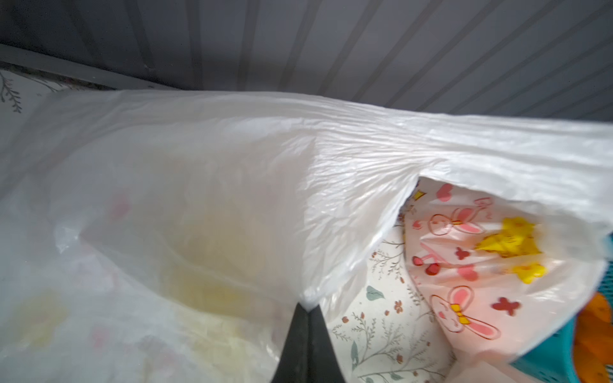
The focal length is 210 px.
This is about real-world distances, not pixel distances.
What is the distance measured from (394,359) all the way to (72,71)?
1.708 ft

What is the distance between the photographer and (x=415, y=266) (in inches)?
12.65

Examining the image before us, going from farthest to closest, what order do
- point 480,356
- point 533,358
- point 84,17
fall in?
point 533,358 → point 480,356 → point 84,17

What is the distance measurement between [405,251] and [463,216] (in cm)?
9.7

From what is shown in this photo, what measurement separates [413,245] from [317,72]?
0.276 m

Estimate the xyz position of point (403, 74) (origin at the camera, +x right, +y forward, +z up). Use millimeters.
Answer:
(133, 294, 150)

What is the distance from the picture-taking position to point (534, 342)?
9.39 inches

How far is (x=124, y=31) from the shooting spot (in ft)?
0.785

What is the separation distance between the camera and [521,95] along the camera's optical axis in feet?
1.085

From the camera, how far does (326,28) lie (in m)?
0.238

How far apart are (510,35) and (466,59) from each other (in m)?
0.042

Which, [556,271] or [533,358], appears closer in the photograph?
[556,271]

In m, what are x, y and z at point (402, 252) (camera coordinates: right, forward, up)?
(0.156, 0.350, -0.093)

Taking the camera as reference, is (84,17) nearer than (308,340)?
No

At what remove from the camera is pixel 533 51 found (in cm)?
26.5

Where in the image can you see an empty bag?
(199,182)

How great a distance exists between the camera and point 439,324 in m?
0.329

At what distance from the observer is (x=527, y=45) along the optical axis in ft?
0.848
